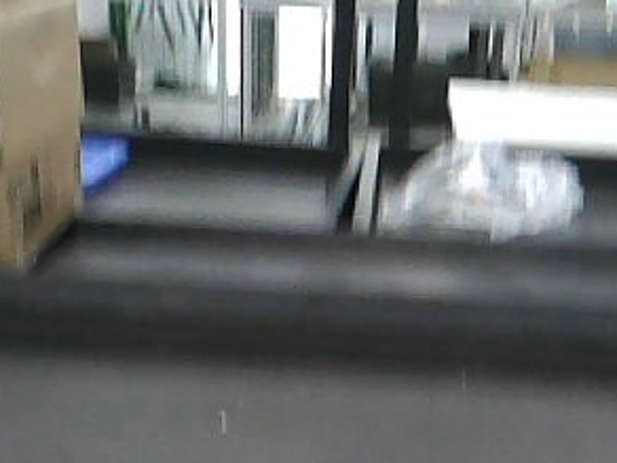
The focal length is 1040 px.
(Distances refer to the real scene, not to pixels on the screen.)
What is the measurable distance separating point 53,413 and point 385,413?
259mm

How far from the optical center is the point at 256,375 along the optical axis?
35.06 inches

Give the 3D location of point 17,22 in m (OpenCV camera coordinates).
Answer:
(-0.252, -0.182, 0.955)

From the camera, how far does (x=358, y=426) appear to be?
81.5 centimetres

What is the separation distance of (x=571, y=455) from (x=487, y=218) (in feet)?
2.60

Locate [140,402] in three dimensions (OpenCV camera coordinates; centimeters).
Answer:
(-13.4, 13.8, 84.6)

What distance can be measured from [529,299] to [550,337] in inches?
1.62

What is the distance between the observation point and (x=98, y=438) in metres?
0.79

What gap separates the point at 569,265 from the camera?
1.14 metres

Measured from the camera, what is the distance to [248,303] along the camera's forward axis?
2.996 feet

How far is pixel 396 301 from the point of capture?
2.947 ft

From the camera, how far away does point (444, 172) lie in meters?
1.60

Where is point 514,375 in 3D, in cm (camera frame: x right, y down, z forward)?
(18.1, 12.7, 90.4)

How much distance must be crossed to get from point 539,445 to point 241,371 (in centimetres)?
26.2

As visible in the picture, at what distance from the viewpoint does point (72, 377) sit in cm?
88.7

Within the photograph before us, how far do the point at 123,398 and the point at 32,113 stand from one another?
31.6cm

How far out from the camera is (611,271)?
113.1cm
